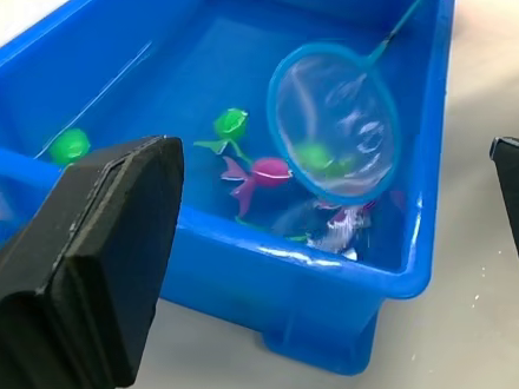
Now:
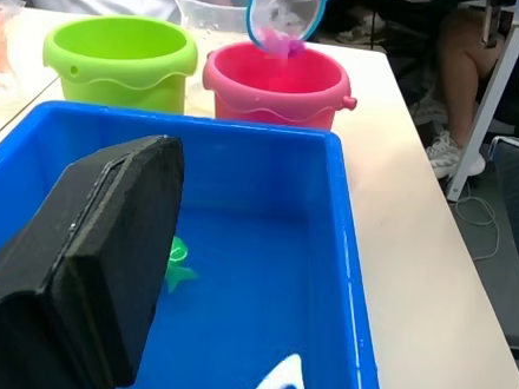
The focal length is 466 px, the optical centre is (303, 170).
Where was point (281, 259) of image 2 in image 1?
[384, 65]
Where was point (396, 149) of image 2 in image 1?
[514, 12]
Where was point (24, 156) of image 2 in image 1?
out of view
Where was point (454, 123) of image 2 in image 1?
out of view
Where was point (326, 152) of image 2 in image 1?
out of view
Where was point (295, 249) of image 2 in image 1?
[398, 61]
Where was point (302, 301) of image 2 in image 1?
[396, 94]
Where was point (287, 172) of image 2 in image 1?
out of view
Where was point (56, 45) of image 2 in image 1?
out of view
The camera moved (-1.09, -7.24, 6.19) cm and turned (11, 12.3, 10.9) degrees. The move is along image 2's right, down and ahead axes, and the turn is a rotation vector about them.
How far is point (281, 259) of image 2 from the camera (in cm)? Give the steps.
In image 1: (384, 65)
Lens distortion: small
Corrected for the turn = (384, 65) rotated by (-11, -12.3, -10.9) degrees = (271, 153)
Disparity in y = 153 − 259 = -106 px
Pixels from centre = 153 − 170 = -17 px
Depth = (focal length × move down − pixels from centre × move ahead) ÷ disparity = (466 × (-7.24) − (-17) × 6.19) ÷ (-106) = (-3373.84 − (-105.23)) ÷ (-106) = -3268.61 ÷ (-106) = 30.8 cm
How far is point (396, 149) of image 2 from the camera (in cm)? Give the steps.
In image 1: (514, 12)
Lens distortion: small
Corrected for the turn = (514, 12) rotated by (-11, -12.3, -10.9) degrees = (375, 89)
Disparity in y = 89 − 149 = -60 px
Pixels from centre = 89 − 170 = -81 px
Depth = (focal length × move down − pixels from centre × move ahead) ÷ disparity = (466 × (-7.24) − (-81) × 6.19) ÷ (-60) = (-3373.84 − (-501.39)) ÷ (-60) = -2872.45 ÷ (-60) = 47.9 cm
